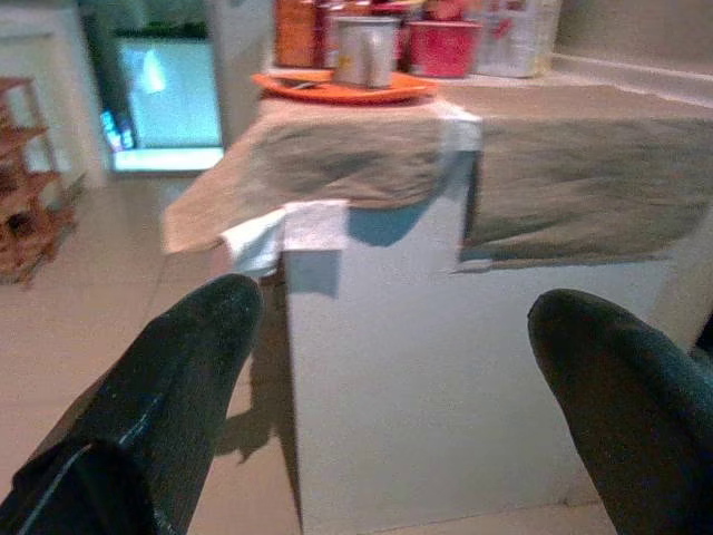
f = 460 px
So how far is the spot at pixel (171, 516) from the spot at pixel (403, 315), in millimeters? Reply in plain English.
Best guess: 502 mm.

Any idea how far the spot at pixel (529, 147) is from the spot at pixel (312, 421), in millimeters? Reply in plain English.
Around 449 mm, point to point.

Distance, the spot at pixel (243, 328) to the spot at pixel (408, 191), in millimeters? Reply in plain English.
Looks like 378 mm.

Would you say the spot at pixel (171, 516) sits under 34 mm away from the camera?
nope

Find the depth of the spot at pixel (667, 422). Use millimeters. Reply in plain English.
The spot at pixel (667, 422) sits about 63 mm away.

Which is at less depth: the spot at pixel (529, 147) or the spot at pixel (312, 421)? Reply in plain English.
The spot at pixel (529, 147), by the look of it.

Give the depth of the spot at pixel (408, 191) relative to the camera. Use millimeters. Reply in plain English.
It's about 453 mm away.

